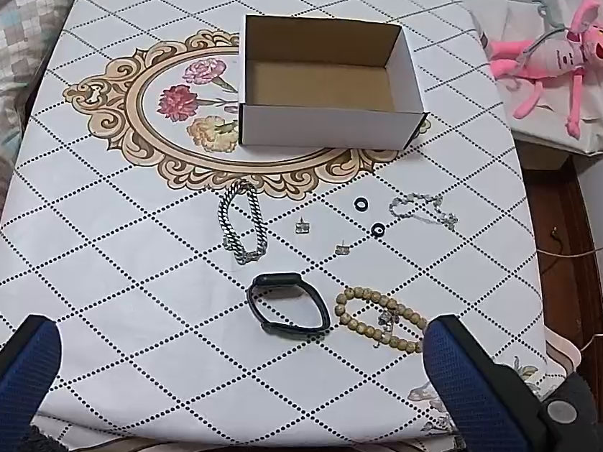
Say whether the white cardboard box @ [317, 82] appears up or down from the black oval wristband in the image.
Up.
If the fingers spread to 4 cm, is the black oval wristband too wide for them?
Yes.
